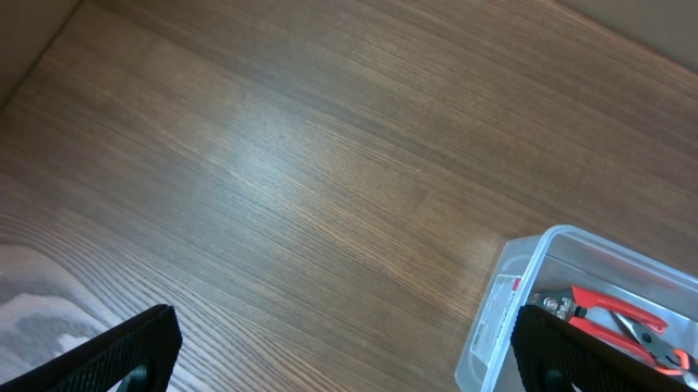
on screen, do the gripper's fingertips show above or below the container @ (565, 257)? Below.
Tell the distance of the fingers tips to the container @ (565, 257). Roughly 36.3 centimetres.
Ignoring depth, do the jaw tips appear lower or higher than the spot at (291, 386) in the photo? Higher.
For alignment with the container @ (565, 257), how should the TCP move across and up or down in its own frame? 23.0 centimetres right, 15.0 centimetres down.
